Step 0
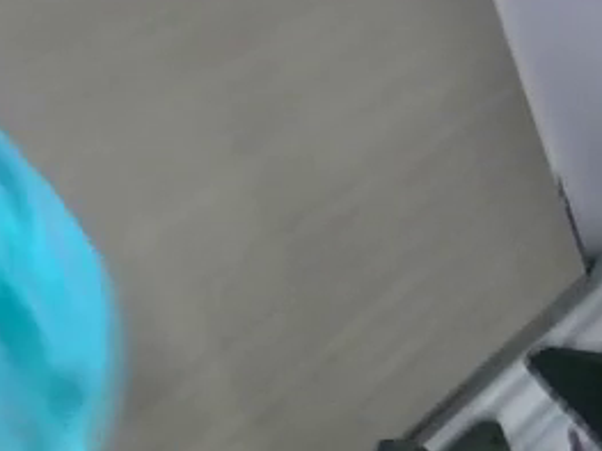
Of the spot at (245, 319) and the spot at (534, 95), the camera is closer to the spot at (245, 319).
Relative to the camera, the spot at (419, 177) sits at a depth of 24 in.
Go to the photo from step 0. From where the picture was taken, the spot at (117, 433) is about 18 in away.
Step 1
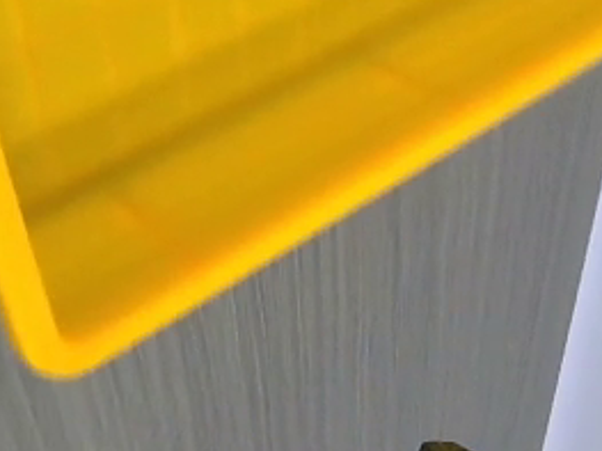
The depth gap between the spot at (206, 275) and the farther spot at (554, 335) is 15 in.
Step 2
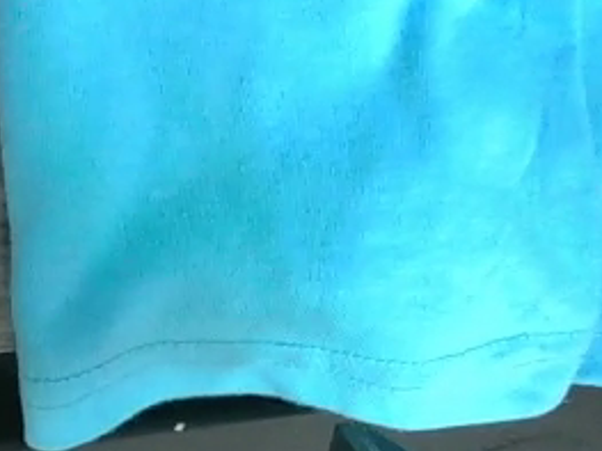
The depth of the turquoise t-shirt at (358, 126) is 6 in.
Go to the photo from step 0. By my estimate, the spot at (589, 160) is 29 in from the camera.
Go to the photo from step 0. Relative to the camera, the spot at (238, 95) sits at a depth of 21 in.
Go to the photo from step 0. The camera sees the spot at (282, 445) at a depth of 21 in.
